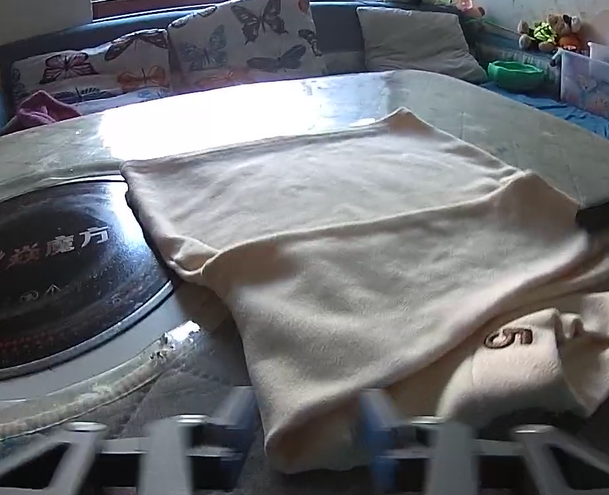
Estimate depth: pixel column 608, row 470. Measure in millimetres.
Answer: Somewhere near 71mm.
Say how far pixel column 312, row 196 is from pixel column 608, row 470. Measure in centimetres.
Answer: Approximately 27.6cm.
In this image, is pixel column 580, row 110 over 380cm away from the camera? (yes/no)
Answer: no
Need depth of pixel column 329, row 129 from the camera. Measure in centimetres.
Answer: It's 47.9cm away.
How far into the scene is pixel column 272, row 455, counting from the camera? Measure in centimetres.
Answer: It's 15.3cm away.
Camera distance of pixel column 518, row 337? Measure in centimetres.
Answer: Pixel column 518, row 337 sits about 18.3cm away.
